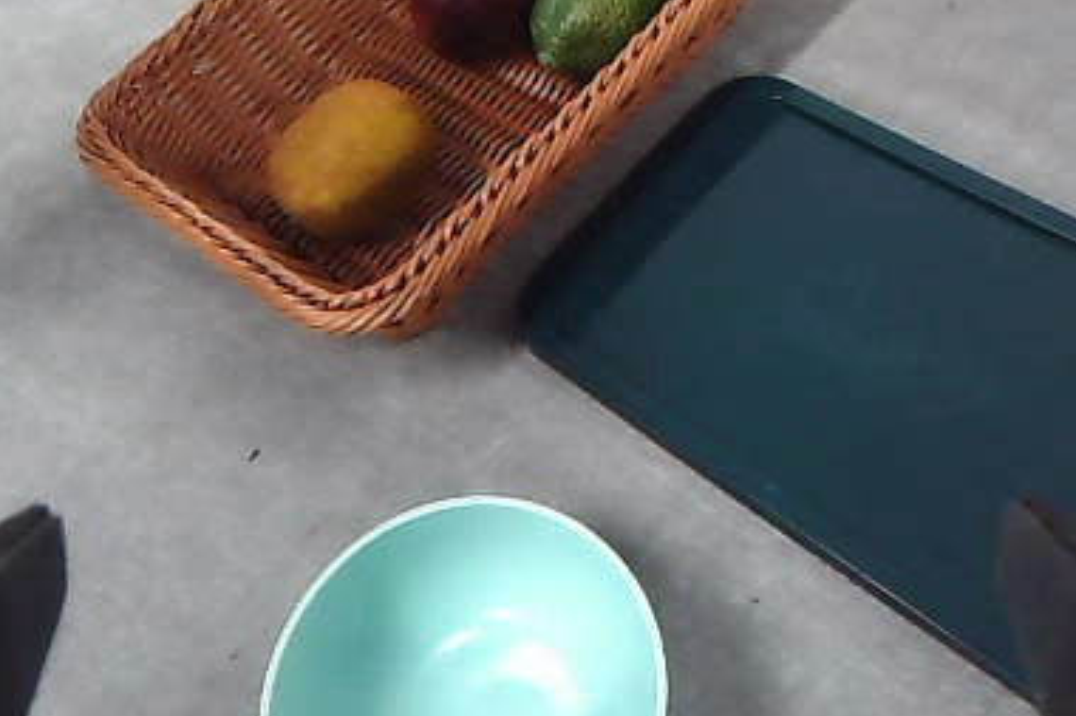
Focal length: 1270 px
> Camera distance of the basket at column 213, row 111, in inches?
Along the camera's viewing axis, the basket at column 213, row 111 is 23 in out.
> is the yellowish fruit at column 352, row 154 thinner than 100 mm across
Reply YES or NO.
YES
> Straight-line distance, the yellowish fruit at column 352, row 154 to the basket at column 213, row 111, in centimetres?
Between the yellowish fruit at column 352, row 154 and the basket at column 213, row 111, the distance is 10 cm.
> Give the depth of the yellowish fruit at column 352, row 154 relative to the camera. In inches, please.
The yellowish fruit at column 352, row 154 appears at a camera distance of 20 in.
